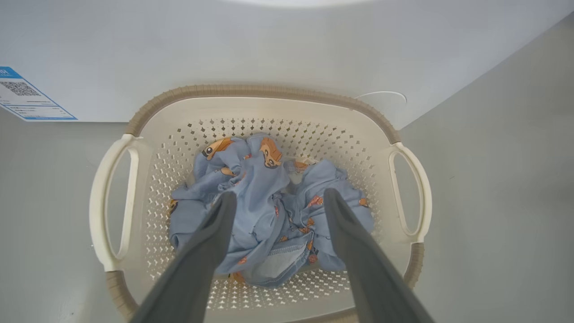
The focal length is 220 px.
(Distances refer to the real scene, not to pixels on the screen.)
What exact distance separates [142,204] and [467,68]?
1.239 ft

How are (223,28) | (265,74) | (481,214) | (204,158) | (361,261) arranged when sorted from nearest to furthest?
1. (361,261)
2. (223,28)
3. (265,74)
4. (204,158)
5. (481,214)

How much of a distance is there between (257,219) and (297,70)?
0.156 m

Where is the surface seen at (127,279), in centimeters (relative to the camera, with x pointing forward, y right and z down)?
(16.8, -12.4, 9.5)

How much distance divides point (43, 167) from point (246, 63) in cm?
31.9

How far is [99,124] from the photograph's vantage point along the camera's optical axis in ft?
1.043

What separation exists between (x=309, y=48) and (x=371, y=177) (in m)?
0.178

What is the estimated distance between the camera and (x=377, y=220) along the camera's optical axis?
0.276 m

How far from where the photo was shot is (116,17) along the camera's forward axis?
0.155 m

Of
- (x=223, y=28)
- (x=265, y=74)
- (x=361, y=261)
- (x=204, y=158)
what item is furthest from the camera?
(x=204, y=158)

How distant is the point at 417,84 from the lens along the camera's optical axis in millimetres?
273

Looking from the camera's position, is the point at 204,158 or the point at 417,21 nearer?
the point at 417,21

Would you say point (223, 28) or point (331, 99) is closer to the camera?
point (223, 28)

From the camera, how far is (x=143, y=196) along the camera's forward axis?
0.684 feet

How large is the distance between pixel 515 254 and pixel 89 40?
0.704 metres

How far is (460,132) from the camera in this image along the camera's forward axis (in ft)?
1.555

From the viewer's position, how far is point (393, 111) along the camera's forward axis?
0.340 m

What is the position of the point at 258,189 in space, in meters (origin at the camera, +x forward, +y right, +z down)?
(0.224, -0.028, 0.033)

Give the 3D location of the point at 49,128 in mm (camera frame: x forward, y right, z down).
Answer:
(302, -340, -41)

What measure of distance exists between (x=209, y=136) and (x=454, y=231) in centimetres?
44.5

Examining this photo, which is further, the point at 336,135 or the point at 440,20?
the point at 336,135

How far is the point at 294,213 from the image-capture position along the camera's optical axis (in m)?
0.283

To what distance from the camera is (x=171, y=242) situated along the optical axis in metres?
0.255
